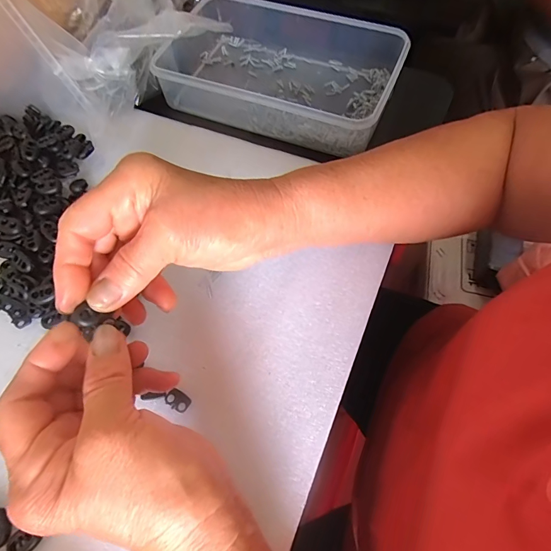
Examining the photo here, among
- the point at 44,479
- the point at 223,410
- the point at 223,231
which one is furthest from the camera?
the point at 223,410

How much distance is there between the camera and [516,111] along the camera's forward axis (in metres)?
0.30

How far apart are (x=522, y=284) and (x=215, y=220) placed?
0.671 ft

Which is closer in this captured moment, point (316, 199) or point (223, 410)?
point (316, 199)

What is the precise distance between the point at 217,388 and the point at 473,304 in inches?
19.09

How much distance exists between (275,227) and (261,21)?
34.5 centimetres

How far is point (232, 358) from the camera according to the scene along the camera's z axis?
282 mm

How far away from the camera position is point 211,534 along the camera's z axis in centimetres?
17.2

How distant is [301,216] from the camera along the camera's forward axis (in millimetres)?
233

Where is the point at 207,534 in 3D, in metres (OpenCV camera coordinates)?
(-0.031, 0.118, 0.172)

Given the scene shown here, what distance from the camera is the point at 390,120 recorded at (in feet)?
1.63

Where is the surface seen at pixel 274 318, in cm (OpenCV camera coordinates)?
(-0.1, 3.3, 29.5)

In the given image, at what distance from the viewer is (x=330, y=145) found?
36.4cm

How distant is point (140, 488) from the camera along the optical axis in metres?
0.17

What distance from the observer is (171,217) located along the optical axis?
7.66 inches

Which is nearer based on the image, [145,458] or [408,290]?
[145,458]

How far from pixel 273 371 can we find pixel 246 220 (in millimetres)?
120

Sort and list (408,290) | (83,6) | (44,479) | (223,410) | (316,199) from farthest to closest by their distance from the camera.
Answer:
(408,290)
(83,6)
(223,410)
(316,199)
(44,479)

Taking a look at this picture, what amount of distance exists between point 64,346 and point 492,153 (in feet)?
1.02

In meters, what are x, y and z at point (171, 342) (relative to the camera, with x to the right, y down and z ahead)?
(-0.078, 0.050, 0.283)

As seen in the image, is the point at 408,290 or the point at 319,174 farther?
the point at 408,290

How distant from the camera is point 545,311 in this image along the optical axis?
0.728 ft

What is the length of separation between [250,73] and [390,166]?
259 millimetres
